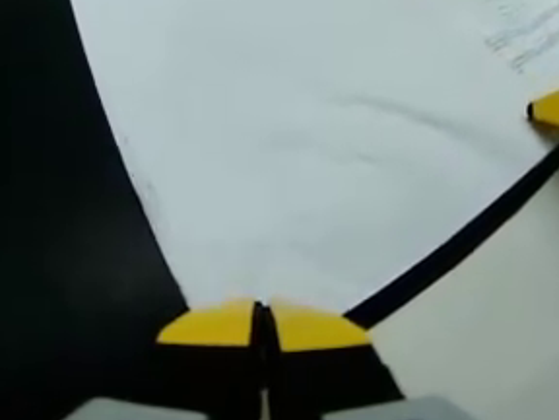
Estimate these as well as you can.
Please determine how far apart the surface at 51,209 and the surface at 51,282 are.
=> 3.0 centimeters
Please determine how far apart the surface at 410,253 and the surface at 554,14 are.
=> 24.9 centimeters
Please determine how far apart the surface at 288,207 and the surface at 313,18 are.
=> 11.4 centimeters
